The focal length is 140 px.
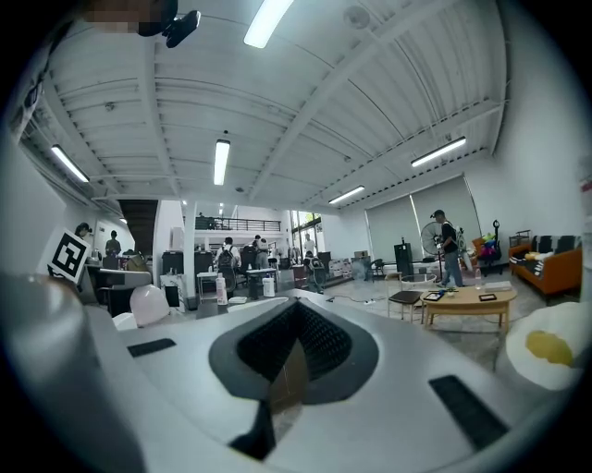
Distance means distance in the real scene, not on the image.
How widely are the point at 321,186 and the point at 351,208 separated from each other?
2.22 meters

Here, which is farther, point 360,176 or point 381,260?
point 381,260

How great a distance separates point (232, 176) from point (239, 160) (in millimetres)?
665

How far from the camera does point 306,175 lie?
3301 millimetres

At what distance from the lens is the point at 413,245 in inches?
148.04

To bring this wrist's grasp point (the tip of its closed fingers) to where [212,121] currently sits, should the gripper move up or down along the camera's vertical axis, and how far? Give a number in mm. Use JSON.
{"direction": "up", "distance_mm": 1647}

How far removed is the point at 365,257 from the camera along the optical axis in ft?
15.92

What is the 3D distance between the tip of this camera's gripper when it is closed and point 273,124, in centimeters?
239.2

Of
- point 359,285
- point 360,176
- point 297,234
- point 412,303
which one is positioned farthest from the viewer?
point 297,234

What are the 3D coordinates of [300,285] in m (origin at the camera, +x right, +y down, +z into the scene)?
(0.064, 1.698, 4.240)

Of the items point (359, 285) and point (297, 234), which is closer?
point (359, 285)

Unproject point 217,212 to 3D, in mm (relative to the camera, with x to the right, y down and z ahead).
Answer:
(-3010, -754, 4813)

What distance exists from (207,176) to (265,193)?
1.71 metres

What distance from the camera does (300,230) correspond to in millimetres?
5704

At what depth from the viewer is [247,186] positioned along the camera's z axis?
140.07 inches

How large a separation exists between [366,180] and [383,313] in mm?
3401

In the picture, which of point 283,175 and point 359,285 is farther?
point 359,285

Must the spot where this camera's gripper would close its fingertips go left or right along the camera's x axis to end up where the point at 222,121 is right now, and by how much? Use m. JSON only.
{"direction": "left", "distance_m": 1.082}

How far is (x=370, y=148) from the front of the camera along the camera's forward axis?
2367 millimetres

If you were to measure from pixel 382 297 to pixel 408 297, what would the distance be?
1580 millimetres

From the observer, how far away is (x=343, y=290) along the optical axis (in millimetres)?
3777

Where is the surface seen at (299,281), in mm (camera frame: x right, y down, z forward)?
(36, 1582, 4347)

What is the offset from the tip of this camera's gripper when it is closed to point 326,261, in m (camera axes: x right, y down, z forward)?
(1.166, 1.148, 5.389)

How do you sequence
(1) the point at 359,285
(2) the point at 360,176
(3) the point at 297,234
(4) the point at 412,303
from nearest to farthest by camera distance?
1. (4) the point at 412,303
2. (2) the point at 360,176
3. (1) the point at 359,285
4. (3) the point at 297,234

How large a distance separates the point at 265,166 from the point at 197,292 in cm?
364.6

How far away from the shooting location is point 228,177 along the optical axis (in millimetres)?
3039

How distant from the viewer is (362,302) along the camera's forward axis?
264.8 centimetres
